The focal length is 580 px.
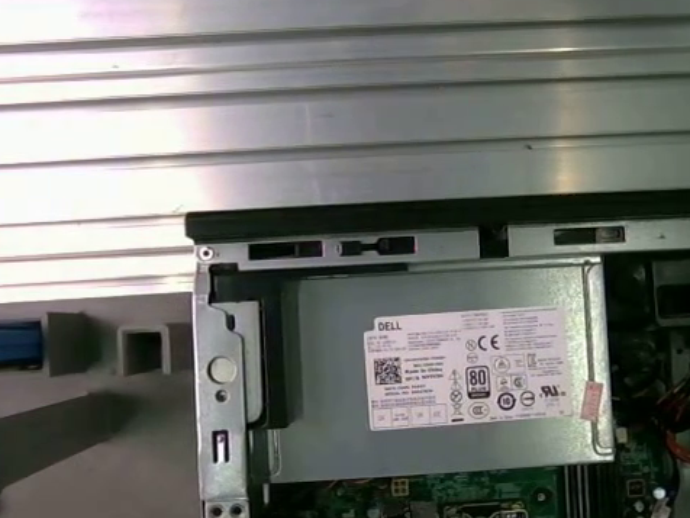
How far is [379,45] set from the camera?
0.394 metres

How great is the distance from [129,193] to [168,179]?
2.7 cm

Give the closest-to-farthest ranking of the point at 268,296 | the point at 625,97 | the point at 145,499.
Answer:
1. the point at 268,296
2. the point at 145,499
3. the point at 625,97

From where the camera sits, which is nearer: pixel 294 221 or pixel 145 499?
pixel 294 221

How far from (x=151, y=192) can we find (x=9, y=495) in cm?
21.4

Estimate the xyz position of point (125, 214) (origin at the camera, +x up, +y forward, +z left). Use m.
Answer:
(0.029, 0.387, 0.144)

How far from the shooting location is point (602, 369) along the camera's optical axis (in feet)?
0.691

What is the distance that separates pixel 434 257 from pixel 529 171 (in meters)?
0.205

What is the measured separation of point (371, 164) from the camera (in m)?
0.385

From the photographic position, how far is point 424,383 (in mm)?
213

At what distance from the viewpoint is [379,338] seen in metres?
0.215

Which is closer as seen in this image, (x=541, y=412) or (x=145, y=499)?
(x=541, y=412)

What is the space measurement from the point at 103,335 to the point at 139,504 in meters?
0.110

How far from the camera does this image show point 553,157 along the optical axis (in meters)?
0.382

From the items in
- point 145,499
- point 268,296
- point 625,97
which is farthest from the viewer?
point 625,97

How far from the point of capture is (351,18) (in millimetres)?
396

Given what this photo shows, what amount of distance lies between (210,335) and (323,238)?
5.3 cm

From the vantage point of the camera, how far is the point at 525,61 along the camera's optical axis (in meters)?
0.390

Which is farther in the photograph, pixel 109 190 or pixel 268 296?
pixel 109 190

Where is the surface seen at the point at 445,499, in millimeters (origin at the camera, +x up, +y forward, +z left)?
(-149, 342, -62)

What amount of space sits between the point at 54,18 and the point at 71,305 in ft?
0.632

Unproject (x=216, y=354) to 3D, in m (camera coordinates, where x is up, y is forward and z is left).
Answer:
(-0.034, 0.202, 0.045)

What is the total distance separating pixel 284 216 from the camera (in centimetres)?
21.1
